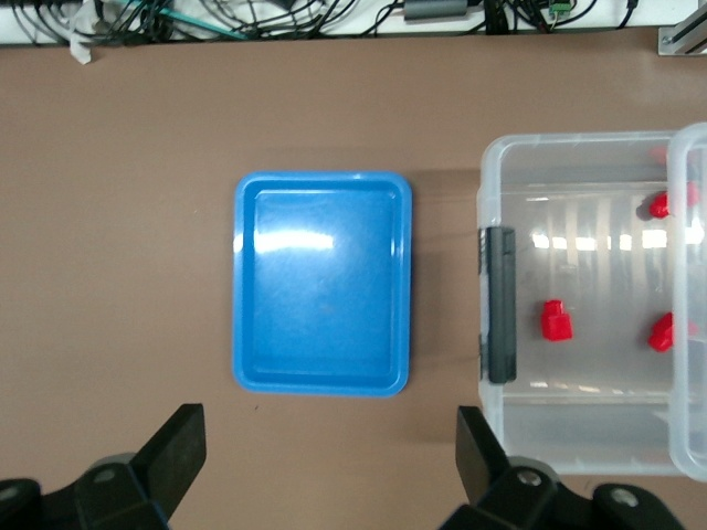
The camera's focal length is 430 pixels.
Which way would a fan aimed from the red block at <556, 322> at the lid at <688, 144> push the air, left or right as seen by the camera?
Answer:
right
If the gripper is at the image centre, which way, left or right, must it move in the image to get away from the lid?
Answer:
left
